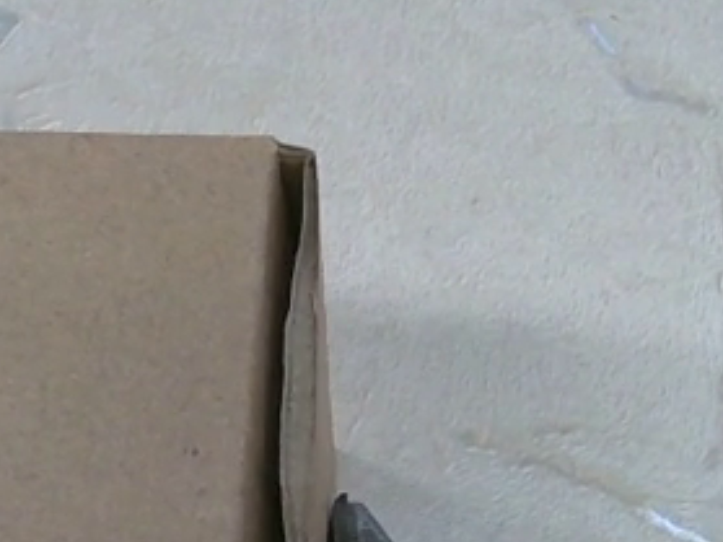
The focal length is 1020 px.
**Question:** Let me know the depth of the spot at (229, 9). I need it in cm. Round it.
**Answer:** 22 cm

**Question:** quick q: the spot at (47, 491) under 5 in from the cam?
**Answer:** yes

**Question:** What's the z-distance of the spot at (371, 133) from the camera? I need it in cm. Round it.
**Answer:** 20 cm

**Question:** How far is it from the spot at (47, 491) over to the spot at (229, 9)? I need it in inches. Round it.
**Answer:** 6 in

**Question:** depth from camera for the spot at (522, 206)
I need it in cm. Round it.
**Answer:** 19 cm

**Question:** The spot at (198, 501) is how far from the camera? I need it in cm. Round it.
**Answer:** 8 cm

